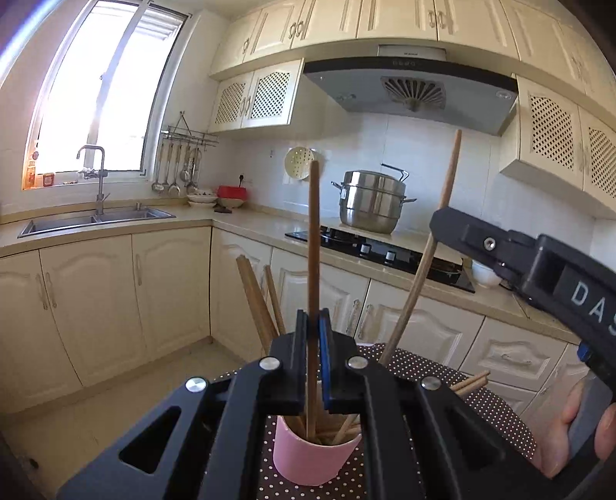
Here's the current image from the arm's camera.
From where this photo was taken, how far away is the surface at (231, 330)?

117.8 cm

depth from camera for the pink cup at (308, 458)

14.5 cm

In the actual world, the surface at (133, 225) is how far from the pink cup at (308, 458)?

96.4 cm

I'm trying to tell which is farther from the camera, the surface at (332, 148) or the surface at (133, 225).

the surface at (332, 148)

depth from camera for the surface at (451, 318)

62.1 cm

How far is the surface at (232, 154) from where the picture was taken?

167.9 cm

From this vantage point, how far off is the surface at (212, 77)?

123.5 cm

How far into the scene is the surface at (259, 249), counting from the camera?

97.0 cm

